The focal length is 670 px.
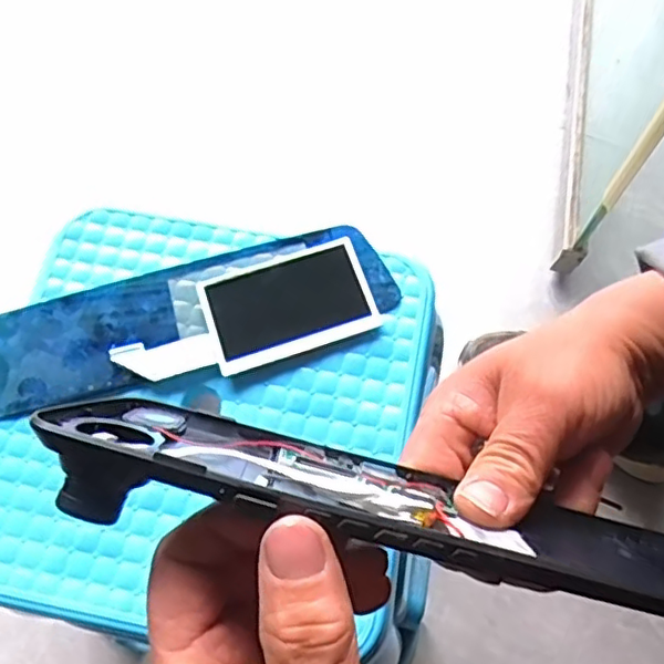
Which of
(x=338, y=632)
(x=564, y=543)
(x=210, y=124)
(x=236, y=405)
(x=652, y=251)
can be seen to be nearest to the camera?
(x=338, y=632)

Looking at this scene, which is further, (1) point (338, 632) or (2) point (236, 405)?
(2) point (236, 405)

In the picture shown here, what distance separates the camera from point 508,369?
277 mm

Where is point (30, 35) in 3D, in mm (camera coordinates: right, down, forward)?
(-594, -583, 1315)

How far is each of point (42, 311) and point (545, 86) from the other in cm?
103.4

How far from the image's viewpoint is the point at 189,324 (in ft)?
1.425

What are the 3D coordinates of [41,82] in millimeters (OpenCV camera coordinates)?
(-581, -499, 1336)

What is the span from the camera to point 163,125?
1467 millimetres

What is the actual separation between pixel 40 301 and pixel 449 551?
34.6cm

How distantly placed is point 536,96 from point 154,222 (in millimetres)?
971

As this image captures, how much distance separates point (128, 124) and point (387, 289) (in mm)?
1211

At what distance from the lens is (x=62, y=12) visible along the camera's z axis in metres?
1.312

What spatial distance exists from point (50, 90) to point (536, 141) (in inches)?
37.78

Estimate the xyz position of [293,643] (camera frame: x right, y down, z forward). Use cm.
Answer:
(-1.0, 8.4, 17.9)

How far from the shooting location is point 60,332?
430mm

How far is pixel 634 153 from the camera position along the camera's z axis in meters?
0.664

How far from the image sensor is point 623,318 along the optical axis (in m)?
0.300

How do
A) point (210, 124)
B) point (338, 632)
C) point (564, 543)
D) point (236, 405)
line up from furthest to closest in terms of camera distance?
point (210, 124), point (236, 405), point (564, 543), point (338, 632)

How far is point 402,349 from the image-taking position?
0.424 m

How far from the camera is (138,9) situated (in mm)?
1343

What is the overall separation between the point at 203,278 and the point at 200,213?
49.93 inches

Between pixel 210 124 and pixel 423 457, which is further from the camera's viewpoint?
pixel 210 124

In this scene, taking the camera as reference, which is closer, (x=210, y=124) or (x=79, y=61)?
(x=79, y=61)
